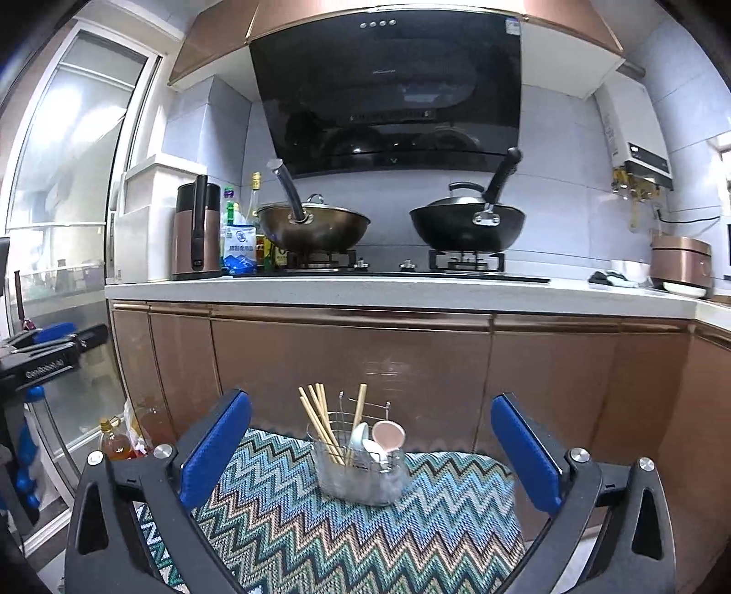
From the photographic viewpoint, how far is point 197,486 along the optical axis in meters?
0.065

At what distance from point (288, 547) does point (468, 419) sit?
0.388 metres

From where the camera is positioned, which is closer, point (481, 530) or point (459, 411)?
point (481, 530)

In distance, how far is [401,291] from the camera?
456mm

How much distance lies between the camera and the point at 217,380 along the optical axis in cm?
58.2

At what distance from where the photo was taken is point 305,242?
71.9 cm

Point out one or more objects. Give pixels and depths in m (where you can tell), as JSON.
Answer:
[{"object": "wire utensil holder", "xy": [361, 466]}, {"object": "black wok", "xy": [466, 224], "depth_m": 0.604}, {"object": "zigzag-patterned cloth", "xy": [329, 526], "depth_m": 0.329}, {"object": "white counter", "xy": [366, 290], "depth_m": 0.468}, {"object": "bronze wok", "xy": [315, 229], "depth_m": 0.675}]

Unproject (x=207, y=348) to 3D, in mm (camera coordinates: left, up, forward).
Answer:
(382, -87, 570)

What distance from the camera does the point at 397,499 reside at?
0.380m

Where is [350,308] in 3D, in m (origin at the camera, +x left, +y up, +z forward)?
(0.037, 0.005, 0.484)

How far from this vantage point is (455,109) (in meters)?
0.624

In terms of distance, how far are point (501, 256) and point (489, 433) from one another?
48.0cm

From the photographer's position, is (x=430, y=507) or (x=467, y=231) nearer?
(x=430, y=507)

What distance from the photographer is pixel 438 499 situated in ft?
1.222

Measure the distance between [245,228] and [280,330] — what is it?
1.497 ft

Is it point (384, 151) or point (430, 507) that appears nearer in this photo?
point (430, 507)

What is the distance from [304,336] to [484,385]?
34.2 cm

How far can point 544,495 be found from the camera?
2.62 inches
